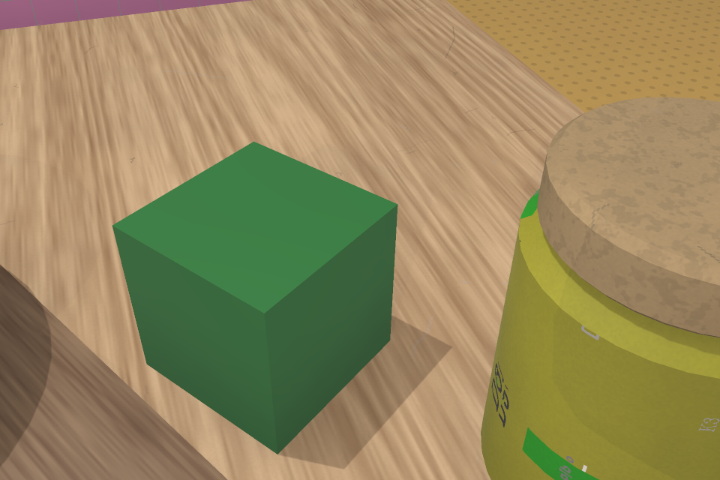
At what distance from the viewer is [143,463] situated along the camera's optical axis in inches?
7.86

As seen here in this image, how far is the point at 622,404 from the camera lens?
13.9 centimetres

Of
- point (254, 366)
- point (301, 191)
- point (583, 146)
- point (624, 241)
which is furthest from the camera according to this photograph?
point (301, 191)

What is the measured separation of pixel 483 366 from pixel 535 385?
73mm

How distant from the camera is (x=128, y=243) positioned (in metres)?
0.193

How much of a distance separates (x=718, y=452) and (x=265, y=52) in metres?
0.327

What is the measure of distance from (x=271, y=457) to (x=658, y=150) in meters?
0.127

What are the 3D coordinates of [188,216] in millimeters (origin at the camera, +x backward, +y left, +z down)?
(-197, 46, -6)

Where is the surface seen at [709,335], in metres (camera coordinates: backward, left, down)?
(-0.127, -0.060, 0.017)

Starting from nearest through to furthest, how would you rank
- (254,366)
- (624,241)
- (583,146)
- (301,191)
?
1. (624,241)
2. (583,146)
3. (254,366)
4. (301,191)

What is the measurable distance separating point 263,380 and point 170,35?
294 millimetres

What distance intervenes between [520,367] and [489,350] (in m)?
0.074

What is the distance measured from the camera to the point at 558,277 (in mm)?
143

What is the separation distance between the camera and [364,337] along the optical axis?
220 mm

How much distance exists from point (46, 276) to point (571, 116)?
0.800 ft

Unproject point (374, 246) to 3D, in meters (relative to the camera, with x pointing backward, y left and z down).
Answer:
(-0.202, -0.004, 0.002)

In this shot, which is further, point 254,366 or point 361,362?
point 361,362

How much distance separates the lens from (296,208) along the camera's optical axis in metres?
0.201

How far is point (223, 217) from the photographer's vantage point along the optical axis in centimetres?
19.7

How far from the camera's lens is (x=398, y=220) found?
0.288 metres

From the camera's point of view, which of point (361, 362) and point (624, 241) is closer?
point (624, 241)

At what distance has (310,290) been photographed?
182 mm
